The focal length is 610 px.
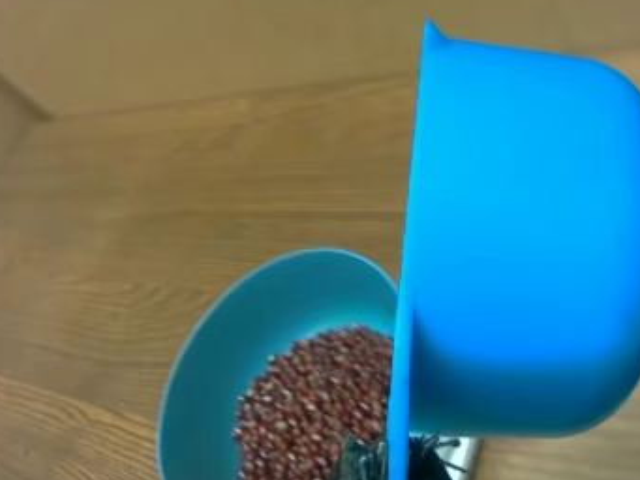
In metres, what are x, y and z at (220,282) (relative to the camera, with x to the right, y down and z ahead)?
(-0.088, 0.039, 0.573)

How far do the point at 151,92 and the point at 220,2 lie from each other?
9.34 inches

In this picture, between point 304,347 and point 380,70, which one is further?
point 380,70

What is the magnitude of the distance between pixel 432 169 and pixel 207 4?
59.5 cm

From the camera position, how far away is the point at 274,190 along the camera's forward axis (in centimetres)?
60.4

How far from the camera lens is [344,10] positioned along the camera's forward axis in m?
0.559

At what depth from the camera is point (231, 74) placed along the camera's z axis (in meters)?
0.718

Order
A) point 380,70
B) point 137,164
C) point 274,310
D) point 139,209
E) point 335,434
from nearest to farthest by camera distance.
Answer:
1. point 335,434
2. point 274,310
3. point 380,70
4. point 139,209
5. point 137,164

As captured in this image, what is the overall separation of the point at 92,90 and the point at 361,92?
444 millimetres

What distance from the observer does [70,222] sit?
2.597 ft

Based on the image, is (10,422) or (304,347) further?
(10,422)

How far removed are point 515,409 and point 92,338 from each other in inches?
23.28

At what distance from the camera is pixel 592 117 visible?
0.329 ft

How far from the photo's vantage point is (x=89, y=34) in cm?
76.8

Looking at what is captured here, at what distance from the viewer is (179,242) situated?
64.3 cm

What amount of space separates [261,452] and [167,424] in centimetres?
5.7

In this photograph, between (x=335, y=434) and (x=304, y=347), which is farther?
(x=304, y=347)

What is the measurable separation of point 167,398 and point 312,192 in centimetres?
25.5

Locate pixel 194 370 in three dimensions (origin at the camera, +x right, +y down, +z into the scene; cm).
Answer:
(-7.7, 8.1, 39.1)

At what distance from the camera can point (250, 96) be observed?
72.6 cm

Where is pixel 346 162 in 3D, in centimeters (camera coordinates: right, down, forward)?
(2.6, -7.2, 56.9)

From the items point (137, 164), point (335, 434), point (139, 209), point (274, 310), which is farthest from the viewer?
point (137, 164)

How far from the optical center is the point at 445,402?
10.1 centimetres
